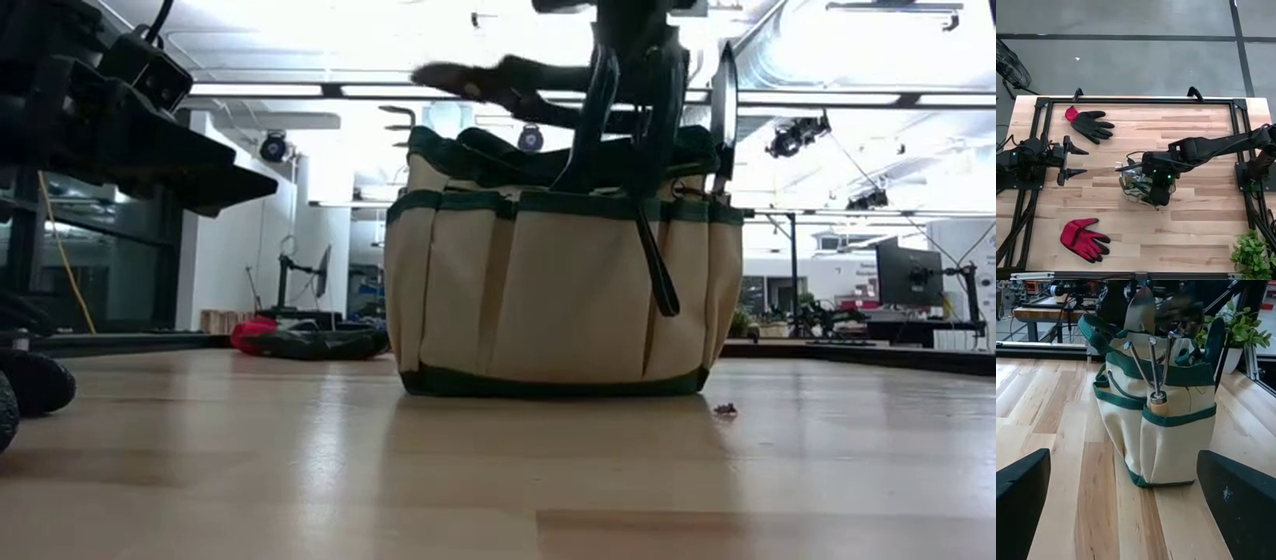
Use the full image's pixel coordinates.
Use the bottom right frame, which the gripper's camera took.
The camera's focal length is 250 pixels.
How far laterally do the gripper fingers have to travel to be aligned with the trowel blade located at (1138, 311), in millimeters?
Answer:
33 millimeters to the right
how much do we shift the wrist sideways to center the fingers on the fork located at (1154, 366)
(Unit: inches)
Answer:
1.3 inches to the right
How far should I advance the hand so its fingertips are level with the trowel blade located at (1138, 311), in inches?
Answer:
approximately 10.2 inches
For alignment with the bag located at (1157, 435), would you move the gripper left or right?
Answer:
right
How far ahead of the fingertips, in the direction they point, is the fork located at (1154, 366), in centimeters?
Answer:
approximately 13.3 centimeters
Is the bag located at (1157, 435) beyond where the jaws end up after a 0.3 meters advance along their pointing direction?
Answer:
no
